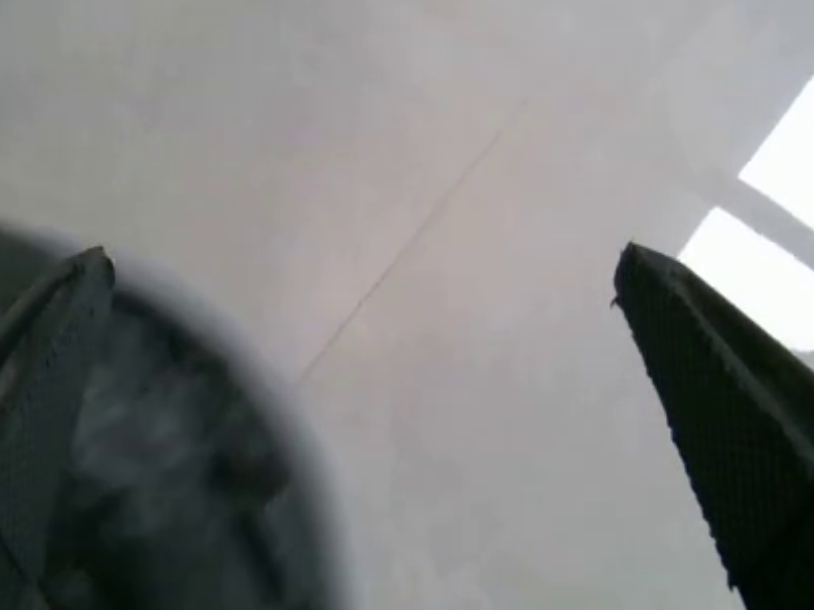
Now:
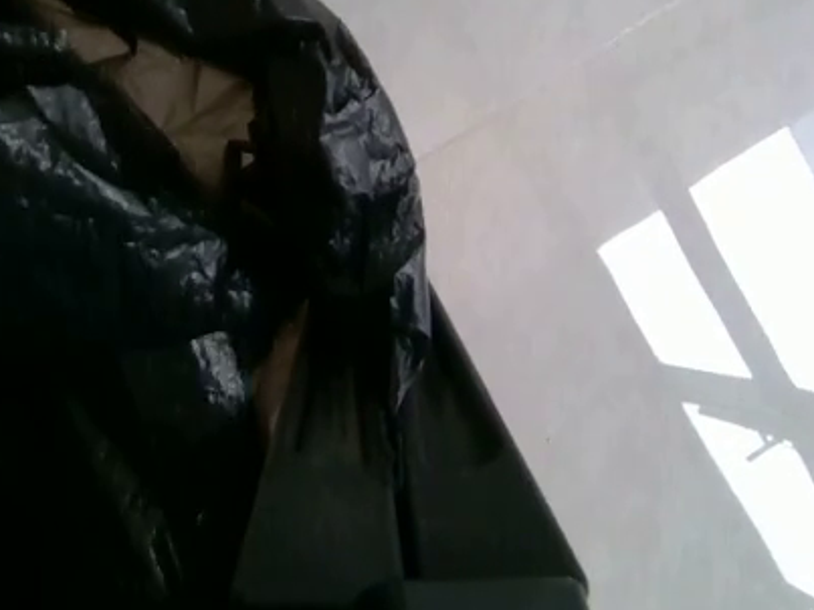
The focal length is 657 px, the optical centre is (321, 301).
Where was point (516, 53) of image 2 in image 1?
[421, 155]
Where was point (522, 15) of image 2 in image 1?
[414, 126]
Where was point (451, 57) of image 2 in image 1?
[372, 179]
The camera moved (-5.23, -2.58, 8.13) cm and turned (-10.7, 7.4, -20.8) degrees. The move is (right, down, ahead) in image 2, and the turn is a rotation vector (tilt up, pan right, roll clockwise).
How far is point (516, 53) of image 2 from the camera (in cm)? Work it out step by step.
Match in image 1: (421, 155)
Lens distortion: small
Corrected for the turn = (421, 155) rotated by (10.7, -7.4, 20.8) degrees = (410, 58)
Parallax in x = 410 − 516 = -106 px
Pixels from centre = 410 − 321 = 89 px
Depth = (focal length × move right − pixels from centre × move ahead) ÷ parallax = (657 × (-5.23) − 89 × 8.13) ÷ (-106) = (-3436.11 − 723.57) ÷ (-106) = -4159.68 ÷ (-106) = 39.2 cm
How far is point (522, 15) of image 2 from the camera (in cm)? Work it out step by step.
Match in image 1: (414, 126)
Lens distortion: small
Corrected for the turn = (414, 126) rotated by (10.7, -7.4, 20.8) degrees = (415, 25)
Parallax in x = 415 − 522 = -107 px
Pixels from centre = 415 − 321 = 94 px
Depth = (focal length × move right − pixels from centre × move ahead) ÷ parallax = (657 × (-5.23) − 94 × 8.13) ÷ (-107) = (-3436.11 − 764.22) ÷ (-107) = -4200.33 ÷ (-107) = 39.3 cm
